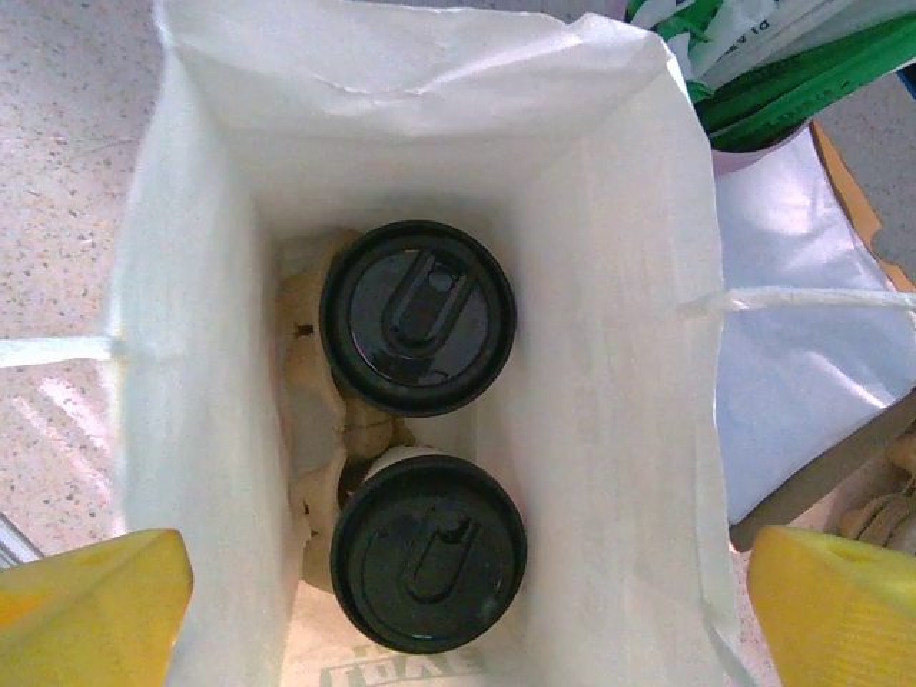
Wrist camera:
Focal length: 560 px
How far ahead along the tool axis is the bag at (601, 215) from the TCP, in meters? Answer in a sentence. Looking down the gripper's axis, the fingertips are behind the bag at (601, 215) by 0.102 meters.
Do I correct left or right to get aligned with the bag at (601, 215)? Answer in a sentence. Aligning the TCP with the bag at (601, 215) requires a shift to the right.
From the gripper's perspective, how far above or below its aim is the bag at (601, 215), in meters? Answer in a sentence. To bring the jaws onto the bag at (601, 215) vertically in the wrist view, the gripper should travel 0.034 meters up.
